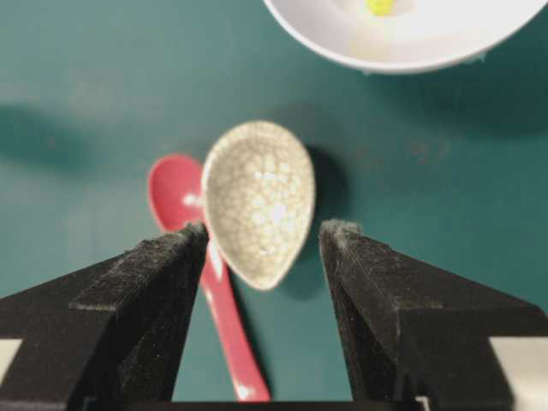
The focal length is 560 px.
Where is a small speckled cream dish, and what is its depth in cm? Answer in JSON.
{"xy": [258, 177], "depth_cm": 30.9}
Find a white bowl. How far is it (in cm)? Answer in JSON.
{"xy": [426, 34], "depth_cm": 29.1}
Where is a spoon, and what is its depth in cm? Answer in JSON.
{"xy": [175, 175], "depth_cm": 32.4}
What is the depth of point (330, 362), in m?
0.291
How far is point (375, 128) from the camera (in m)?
0.307
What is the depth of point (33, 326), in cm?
8.5
